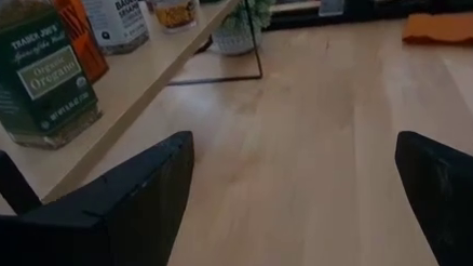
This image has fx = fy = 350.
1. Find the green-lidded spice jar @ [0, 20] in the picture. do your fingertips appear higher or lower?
lower
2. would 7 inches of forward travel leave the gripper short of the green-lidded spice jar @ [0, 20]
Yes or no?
no
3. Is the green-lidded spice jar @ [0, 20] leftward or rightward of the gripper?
left
